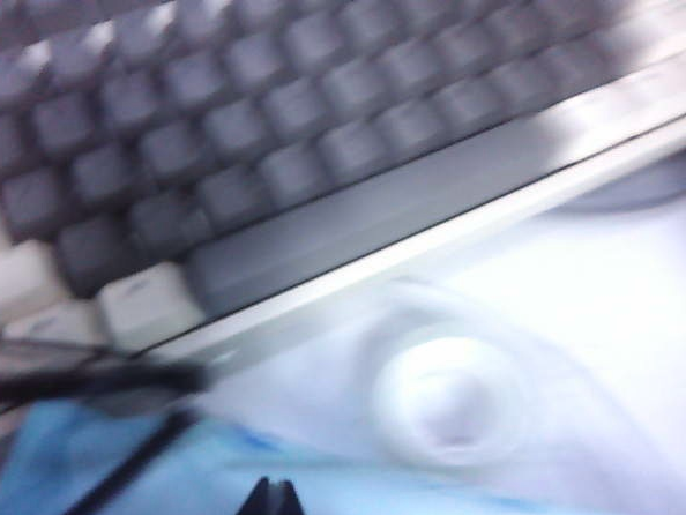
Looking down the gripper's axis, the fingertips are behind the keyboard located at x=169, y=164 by 7.9cm.
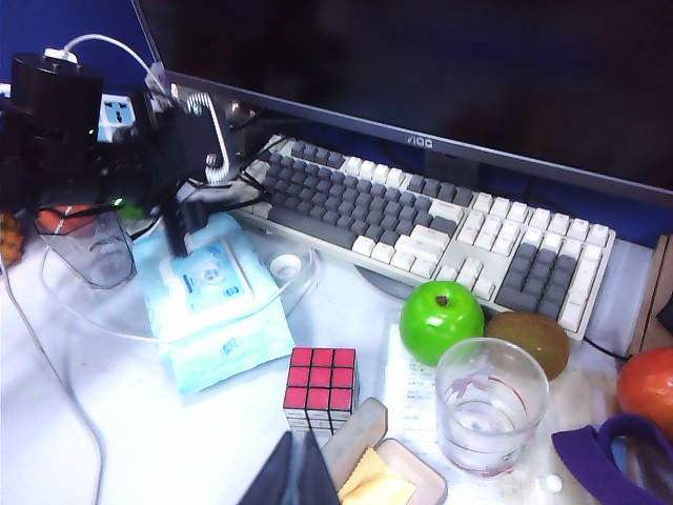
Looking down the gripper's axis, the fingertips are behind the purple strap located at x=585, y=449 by 16.1cm.
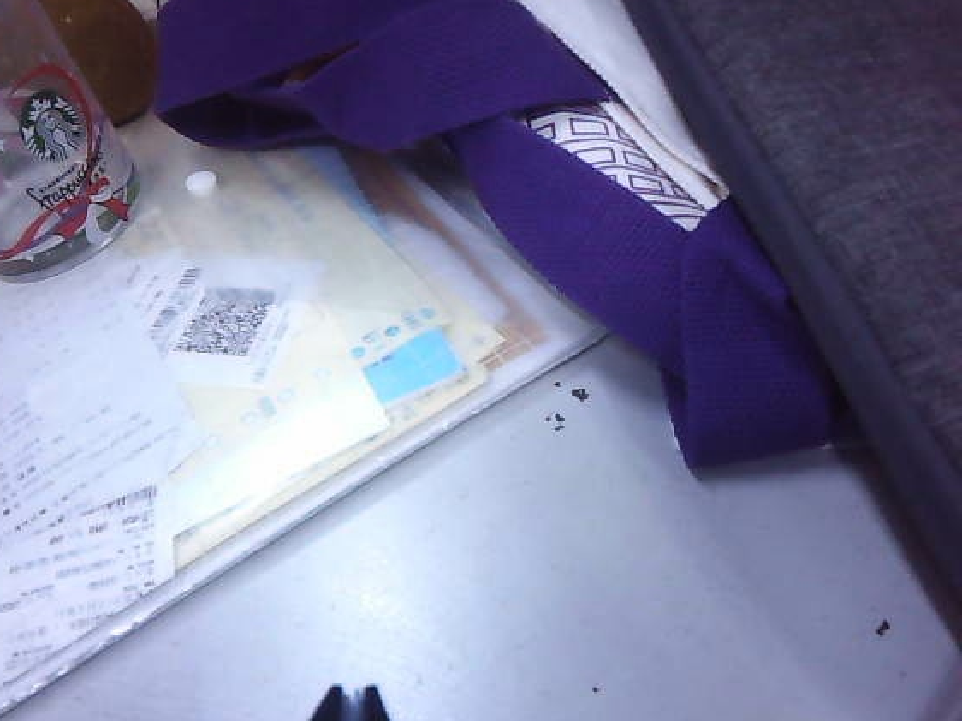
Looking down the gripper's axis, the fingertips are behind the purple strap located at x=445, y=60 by 17.8cm.
